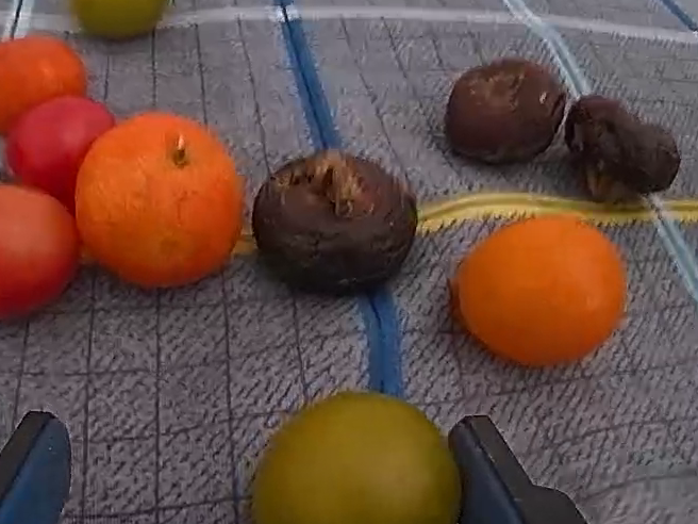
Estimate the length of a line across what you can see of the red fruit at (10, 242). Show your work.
True span ≈ 2.9 cm
Opposite edges: (10, 185), (10, 317)
Span in the image = 317 − 185 = 132 px
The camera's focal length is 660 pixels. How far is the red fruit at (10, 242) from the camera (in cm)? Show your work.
Distance from the camera = focal length × true span / span in the image = 660 × 2.9 / 132 = 14.5 cm
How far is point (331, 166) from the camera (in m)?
0.149
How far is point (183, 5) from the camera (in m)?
0.242
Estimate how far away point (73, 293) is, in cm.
15.6
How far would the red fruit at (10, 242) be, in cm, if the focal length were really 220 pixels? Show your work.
Distance from the camera = focal length × true span / span in the image = 220 × 2.9 / 132 = 4.8 cm
